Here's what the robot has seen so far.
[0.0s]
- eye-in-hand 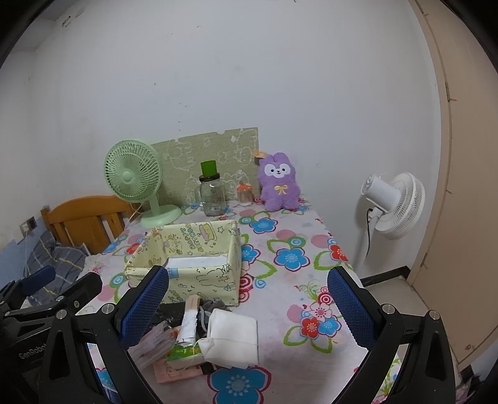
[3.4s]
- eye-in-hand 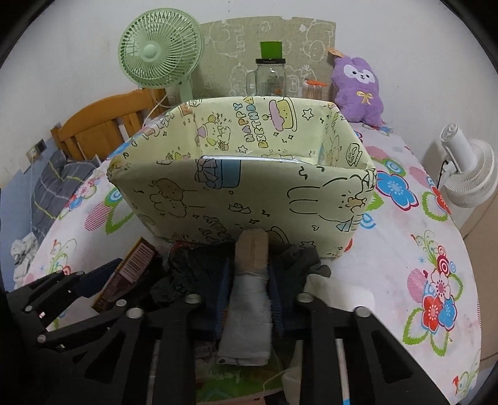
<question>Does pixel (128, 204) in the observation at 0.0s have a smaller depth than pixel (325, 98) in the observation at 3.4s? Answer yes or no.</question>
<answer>no</answer>
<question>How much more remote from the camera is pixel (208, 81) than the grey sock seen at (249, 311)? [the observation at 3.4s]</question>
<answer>approximately 409 millimeters</answer>
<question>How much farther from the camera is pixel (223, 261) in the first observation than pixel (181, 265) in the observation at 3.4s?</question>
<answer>287 millimeters</answer>
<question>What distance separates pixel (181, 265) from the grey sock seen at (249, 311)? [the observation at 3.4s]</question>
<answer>approximately 60 millimeters</answer>
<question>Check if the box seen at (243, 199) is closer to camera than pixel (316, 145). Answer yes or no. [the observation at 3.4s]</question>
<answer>yes</answer>
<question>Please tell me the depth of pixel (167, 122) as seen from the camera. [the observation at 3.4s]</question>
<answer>approximately 186 millimeters</answer>
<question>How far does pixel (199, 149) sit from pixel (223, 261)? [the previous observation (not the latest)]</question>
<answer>approximately 478 millimeters</answer>
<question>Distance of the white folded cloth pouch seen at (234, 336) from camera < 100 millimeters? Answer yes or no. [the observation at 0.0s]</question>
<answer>no</answer>
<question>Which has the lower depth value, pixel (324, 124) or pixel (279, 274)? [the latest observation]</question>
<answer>pixel (279, 274)</answer>
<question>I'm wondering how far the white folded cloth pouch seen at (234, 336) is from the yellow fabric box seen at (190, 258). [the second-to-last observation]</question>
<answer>approximately 247 millimeters</answer>
